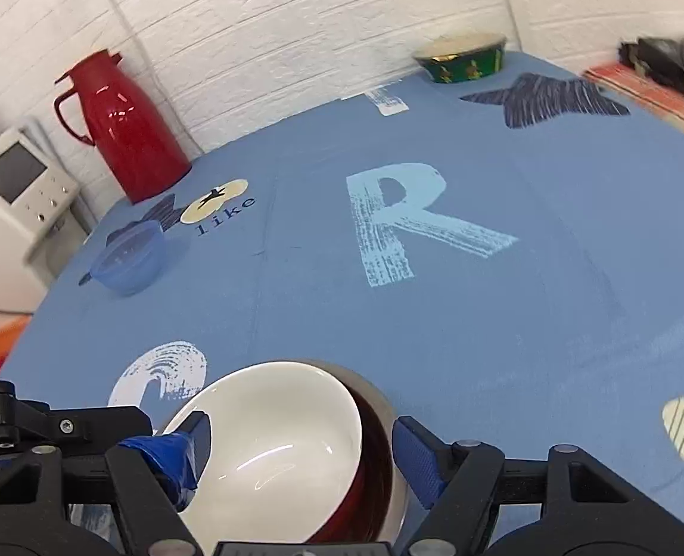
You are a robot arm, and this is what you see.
Q: the depth at the point at (x=518, y=438)? I need it in cm.
A: 19.6
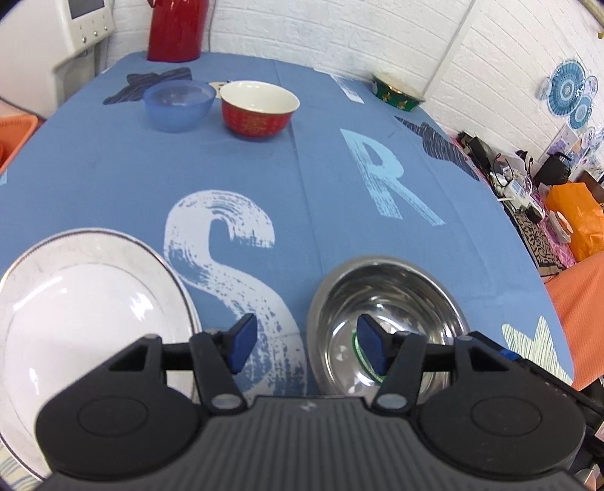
Q: the depth at the point at (x=141, y=315)? I need it in cm.
A: 16.2
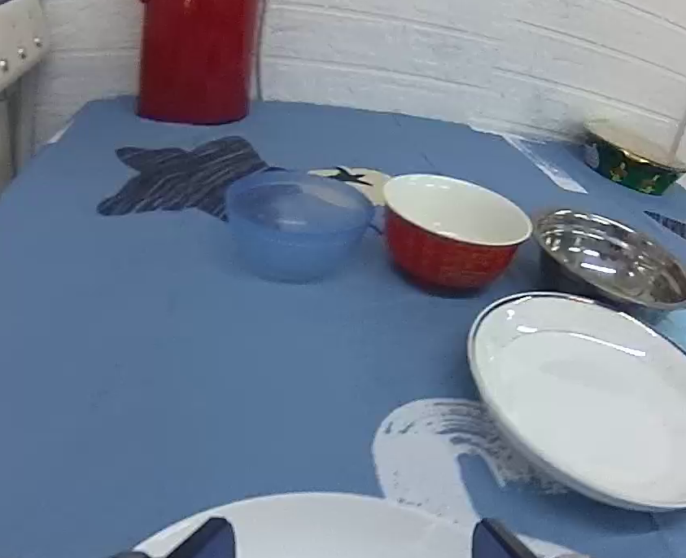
Q: the depth at the point at (x=599, y=441)? I need it in cm.
A: 31.2
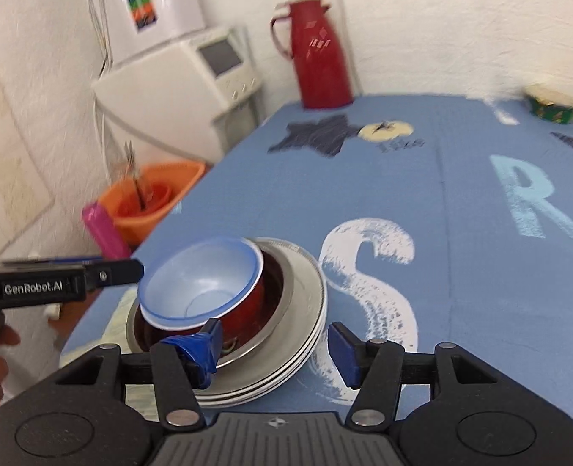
Q: the depth at the point at (x=390, y=354)? I need it in cm.
A: 8.3
